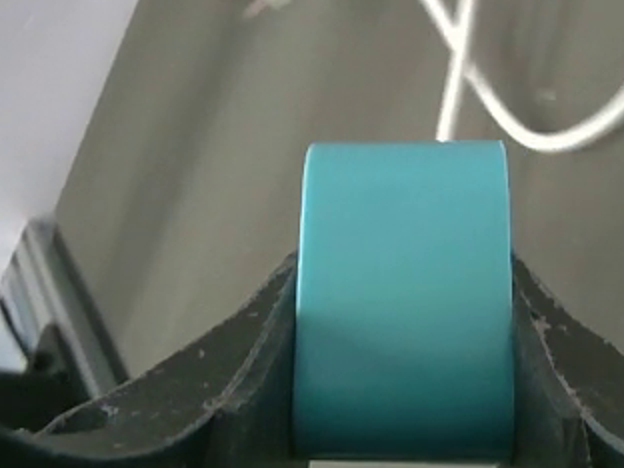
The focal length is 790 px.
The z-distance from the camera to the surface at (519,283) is 12.8cm.
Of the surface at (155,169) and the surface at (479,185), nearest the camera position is the surface at (479,185).
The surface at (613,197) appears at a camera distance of 28.5cm.
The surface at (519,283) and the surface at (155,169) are 56.6cm apart.
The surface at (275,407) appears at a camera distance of 9.8cm.
